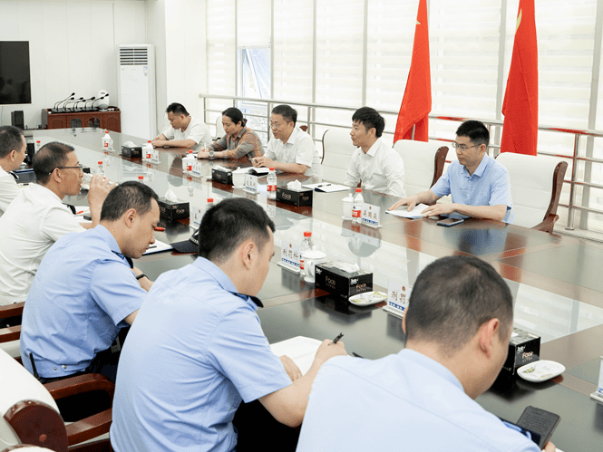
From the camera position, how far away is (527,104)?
5826 mm

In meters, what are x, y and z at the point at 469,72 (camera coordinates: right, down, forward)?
(1.75, -1.62, 6.96)

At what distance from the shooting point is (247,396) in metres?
1.50

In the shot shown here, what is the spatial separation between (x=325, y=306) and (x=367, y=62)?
6.15 metres

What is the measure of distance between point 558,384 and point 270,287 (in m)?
1.13

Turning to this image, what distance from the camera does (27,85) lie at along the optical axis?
1003 cm

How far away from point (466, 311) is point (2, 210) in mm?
3085

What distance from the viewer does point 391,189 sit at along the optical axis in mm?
4757

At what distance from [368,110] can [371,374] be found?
382 cm

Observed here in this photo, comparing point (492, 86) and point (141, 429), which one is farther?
point (492, 86)

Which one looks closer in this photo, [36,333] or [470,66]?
[36,333]

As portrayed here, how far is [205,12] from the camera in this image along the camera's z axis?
10892 millimetres

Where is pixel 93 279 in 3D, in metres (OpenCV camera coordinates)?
(-0.68, 0.18, 2.10)

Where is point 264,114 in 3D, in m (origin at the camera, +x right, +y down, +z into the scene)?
(-0.58, -1.72, 10.01)

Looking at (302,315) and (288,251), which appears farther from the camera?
(288,251)

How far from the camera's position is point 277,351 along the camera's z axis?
201 cm

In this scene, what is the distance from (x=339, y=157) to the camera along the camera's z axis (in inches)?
231

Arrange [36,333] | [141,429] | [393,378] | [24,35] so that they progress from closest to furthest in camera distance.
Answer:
[393,378] < [141,429] < [36,333] < [24,35]

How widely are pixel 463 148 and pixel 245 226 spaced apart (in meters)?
2.61

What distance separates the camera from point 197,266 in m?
1.64

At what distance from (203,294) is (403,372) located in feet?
1.91

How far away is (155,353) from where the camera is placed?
1505 mm

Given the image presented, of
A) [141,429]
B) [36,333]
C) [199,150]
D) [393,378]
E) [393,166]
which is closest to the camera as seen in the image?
[393,378]
